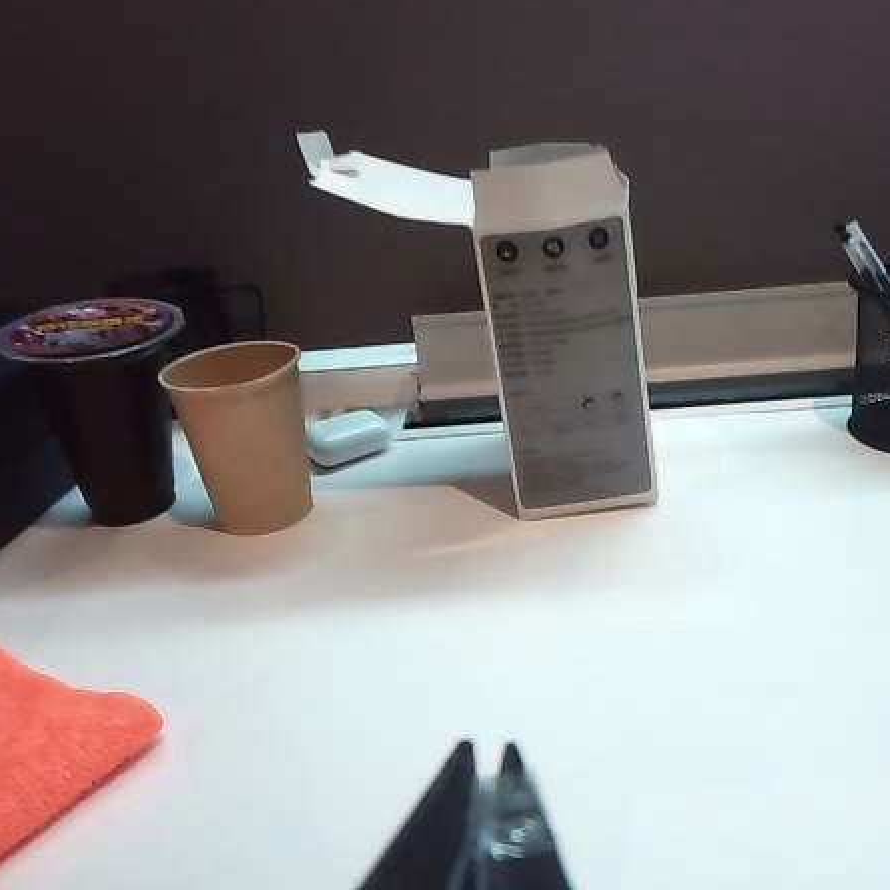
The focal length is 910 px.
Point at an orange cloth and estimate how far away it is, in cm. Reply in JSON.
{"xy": [7, 736], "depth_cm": 35.9}
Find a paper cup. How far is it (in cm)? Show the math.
Pixel: (241, 435)
Endpoints: (226, 345), (244, 534)
Size in the image = sqrt((244 - 226)**2 + (534 - 345)**2) = 190 px
Real size ~ 11.2 cm
Depth = focal length * real size / size in the image = 910 * 11.2 / 190 = 53.6 cm
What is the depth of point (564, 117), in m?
0.678
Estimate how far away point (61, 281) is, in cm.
72.0
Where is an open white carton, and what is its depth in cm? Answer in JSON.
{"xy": [562, 335], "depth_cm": 46.7}
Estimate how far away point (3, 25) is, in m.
0.647
